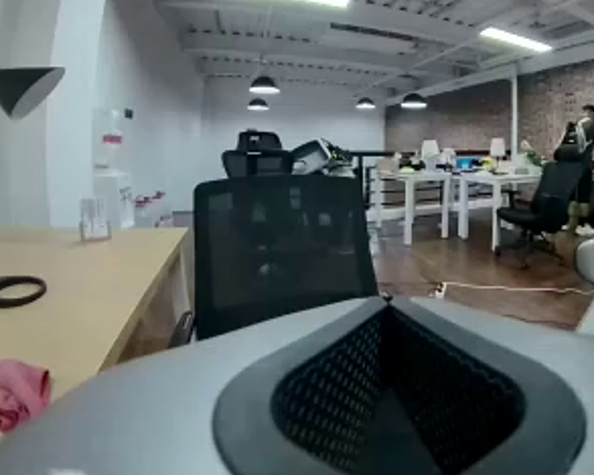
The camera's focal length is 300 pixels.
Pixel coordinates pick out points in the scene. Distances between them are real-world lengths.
A straight line from pixel column 438, row 281 to pixel column 353, row 325 would be 2.49 meters long.
The estimated depth of pixel column 515, row 51 from the camera is 3.61 meters.
Between pixel column 112, row 285 and pixel column 438, row 281, the lens is nearest to pixel column 112, row 285.
Weighing pixel column 353, row 325 against pixel column 230, row 266 for camera distance, the nearer is pixel column 353, row 325.
From where the picture was taken, pixel column 372, row 43 is about 3.91 meters away.
